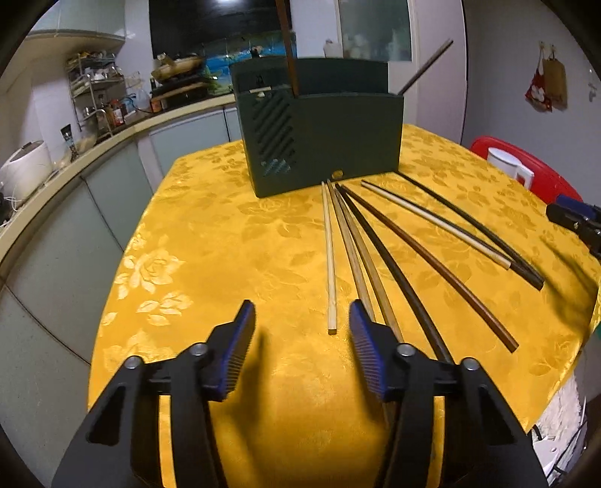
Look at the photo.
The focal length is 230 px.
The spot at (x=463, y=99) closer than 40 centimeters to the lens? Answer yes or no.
No
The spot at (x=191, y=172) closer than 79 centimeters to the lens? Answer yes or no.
Yes
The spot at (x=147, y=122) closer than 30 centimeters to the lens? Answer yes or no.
No
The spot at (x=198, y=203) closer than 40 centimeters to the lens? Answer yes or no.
Yes
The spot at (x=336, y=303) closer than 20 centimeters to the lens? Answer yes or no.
Yes
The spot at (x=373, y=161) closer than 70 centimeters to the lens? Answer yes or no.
Yes
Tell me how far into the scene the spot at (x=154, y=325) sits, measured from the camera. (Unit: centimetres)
Looks like 14.8 centimeters.
